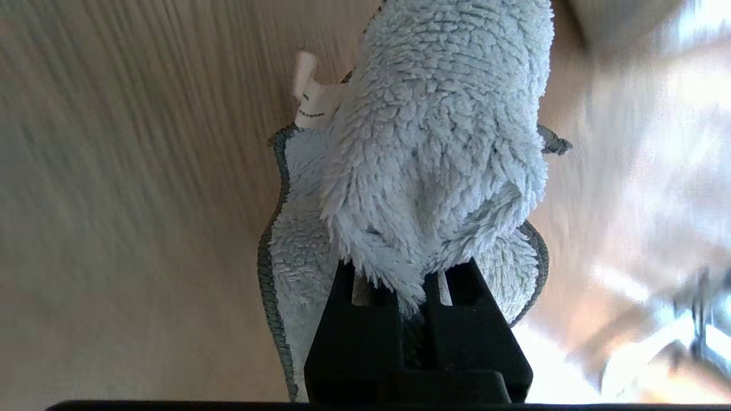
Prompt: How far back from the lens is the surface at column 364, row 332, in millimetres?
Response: 80 mm

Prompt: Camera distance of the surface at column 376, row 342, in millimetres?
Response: 78 mm

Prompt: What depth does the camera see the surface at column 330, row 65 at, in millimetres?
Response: 186 mm

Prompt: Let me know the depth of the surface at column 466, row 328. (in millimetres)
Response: 81 mm

